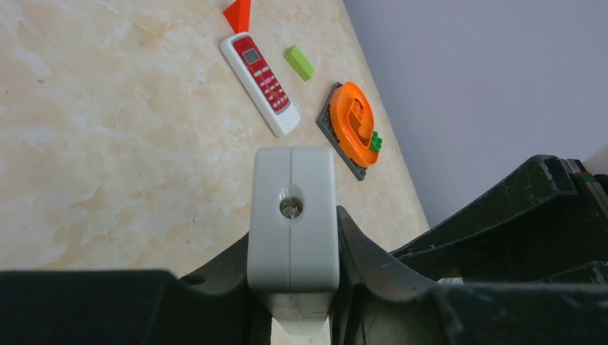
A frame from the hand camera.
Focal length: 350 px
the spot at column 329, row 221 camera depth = 8.2 cm
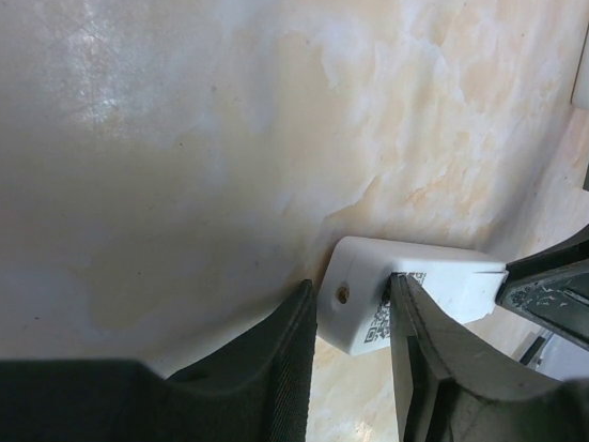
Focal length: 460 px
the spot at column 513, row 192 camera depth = 27.7 cm
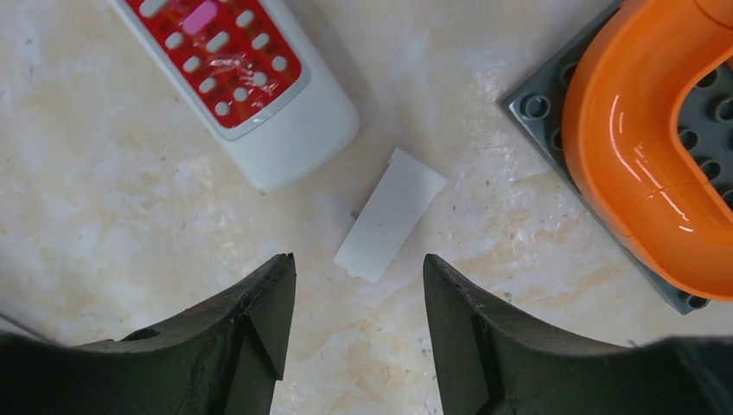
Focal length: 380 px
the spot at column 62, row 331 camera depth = 21.0 cm
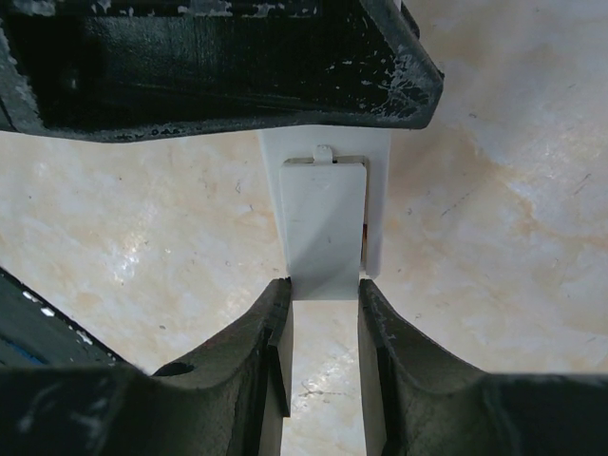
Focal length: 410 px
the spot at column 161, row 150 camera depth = 21.2 cm
